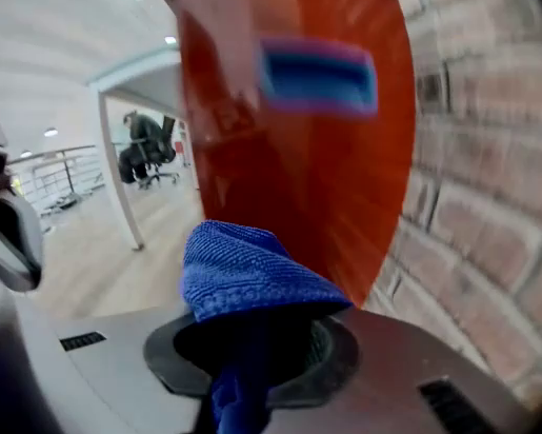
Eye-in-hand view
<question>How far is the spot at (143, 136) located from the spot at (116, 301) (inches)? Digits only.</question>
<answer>74.8</answer>
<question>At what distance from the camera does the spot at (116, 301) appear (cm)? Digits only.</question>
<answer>32.6</answer>
